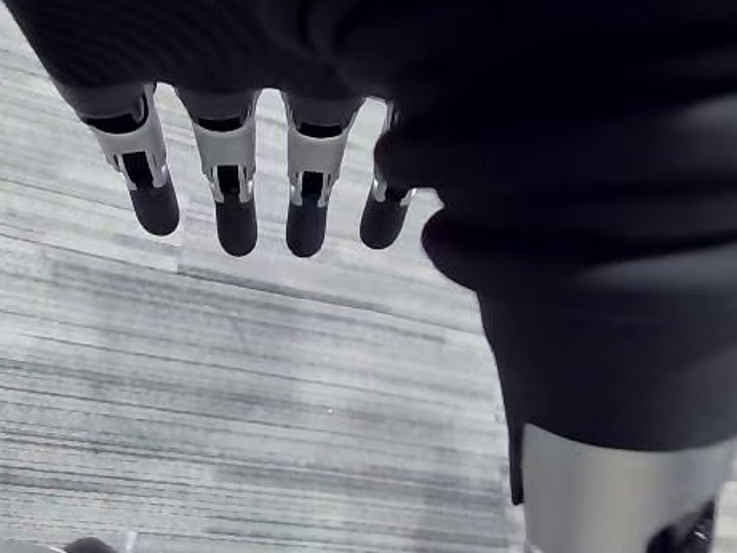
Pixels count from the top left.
Looking through the camera, pixel 286,403 is about 57 centimetres away.
From the lens, pixel 458,234 is about 6 centimetres away.
The z-distance from the camera to pixel 107,542 is 44 centimetres.
Pixel 107,542 lies at a distance from pixel 286,403 of about 23 centimetres.
Pixel 574,390 sits 7 centimetres from the camera.
